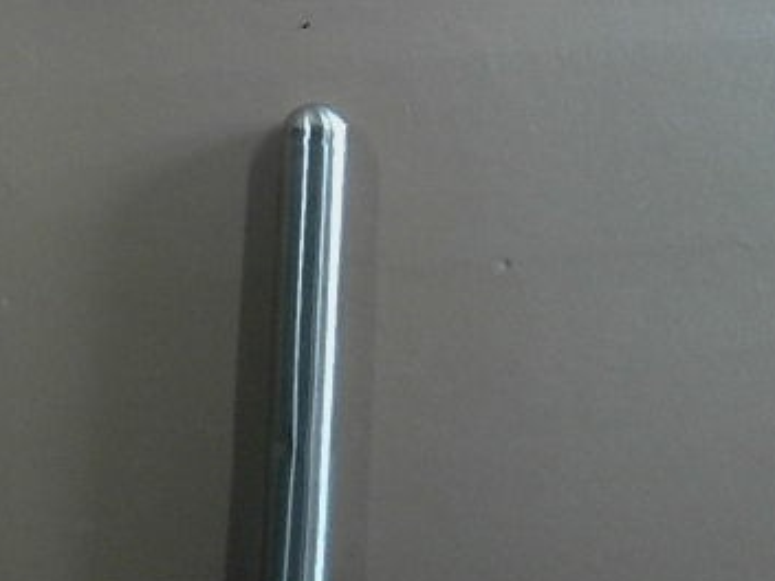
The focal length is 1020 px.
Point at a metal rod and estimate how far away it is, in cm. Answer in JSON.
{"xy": [315, 141], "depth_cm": 36.6}
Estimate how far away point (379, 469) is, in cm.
37.9
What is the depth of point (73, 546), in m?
0.372
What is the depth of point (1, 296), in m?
0.363
